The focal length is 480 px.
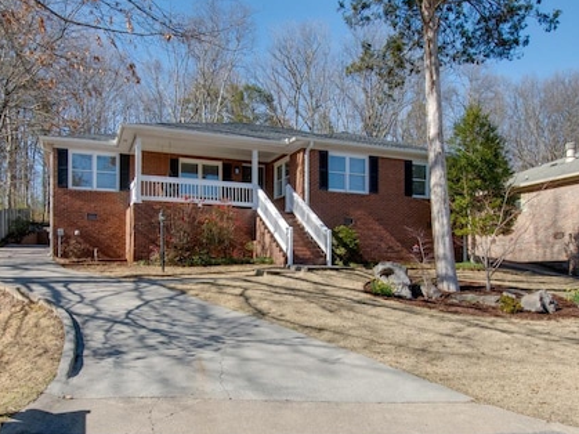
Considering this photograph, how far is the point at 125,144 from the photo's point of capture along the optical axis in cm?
1646

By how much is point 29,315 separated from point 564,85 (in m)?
45.3

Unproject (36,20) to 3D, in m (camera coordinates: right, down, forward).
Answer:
(-4.04, -3.14, 7.39)

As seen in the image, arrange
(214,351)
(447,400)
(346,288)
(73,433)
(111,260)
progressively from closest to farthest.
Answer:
(73,433)
(447,400)
(214,351)
(346,288)
(111,260)

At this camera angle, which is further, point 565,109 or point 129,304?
point 565,109

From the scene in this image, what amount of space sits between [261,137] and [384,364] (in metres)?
12.3

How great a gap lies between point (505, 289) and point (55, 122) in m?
11.3

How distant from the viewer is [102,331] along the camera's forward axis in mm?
6727

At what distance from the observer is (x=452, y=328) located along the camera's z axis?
8381 mm

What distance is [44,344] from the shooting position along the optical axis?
5929mm

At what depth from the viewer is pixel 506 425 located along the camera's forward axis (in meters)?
4.29

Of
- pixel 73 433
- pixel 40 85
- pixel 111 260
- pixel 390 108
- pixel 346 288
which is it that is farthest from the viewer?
pixel 390 108

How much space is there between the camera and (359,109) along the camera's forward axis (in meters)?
36.2

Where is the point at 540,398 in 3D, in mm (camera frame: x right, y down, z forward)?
(2549, 1857, 5011)

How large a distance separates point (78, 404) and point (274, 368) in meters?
2.27

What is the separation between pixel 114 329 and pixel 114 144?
11110mm

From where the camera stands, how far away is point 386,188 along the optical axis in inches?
715

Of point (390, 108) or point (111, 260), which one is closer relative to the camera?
point (111, 260)

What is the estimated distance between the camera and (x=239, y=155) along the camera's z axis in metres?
18.5

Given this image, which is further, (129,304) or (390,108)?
(390,108)

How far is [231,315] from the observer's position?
8.17 meters

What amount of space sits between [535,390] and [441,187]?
26.0ft

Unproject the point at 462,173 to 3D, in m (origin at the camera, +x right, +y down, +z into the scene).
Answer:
(6.30, -1.58, 18.12)
